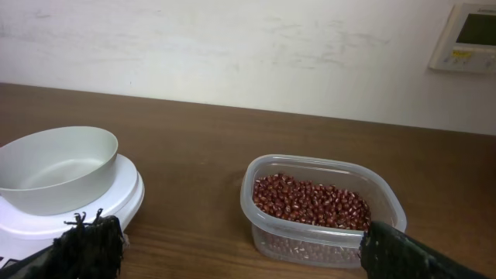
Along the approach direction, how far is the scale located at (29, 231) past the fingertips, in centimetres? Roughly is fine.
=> 11 centimetres
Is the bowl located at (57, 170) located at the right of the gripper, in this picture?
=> no
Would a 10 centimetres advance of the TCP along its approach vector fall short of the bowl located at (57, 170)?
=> yes
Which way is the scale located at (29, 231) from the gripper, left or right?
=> left
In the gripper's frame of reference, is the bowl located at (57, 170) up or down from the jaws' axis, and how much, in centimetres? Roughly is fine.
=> 9 centimetres down
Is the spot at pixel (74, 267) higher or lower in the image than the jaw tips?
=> lower
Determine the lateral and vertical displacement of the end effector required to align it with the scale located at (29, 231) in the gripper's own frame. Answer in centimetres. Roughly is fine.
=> 21 centimetres left and 11 centimetres down
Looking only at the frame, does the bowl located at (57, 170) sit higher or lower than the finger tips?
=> higher
